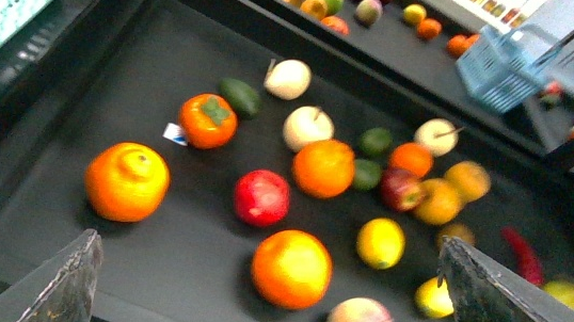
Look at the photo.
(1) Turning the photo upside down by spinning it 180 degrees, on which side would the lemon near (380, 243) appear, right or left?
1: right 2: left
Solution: 2
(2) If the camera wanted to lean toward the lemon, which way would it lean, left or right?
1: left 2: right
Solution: 2
